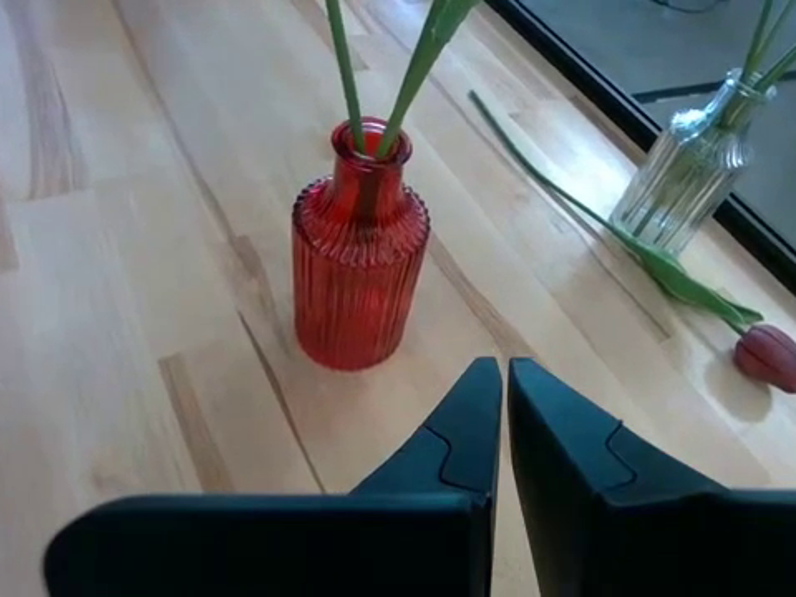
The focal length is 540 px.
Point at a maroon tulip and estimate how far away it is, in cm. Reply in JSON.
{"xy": [773, 364], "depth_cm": 32.1}
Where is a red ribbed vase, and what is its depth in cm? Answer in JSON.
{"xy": [360, 216], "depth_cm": 21.3}
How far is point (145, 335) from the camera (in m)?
0.267
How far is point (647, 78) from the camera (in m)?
2.392
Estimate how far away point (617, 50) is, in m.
2.493
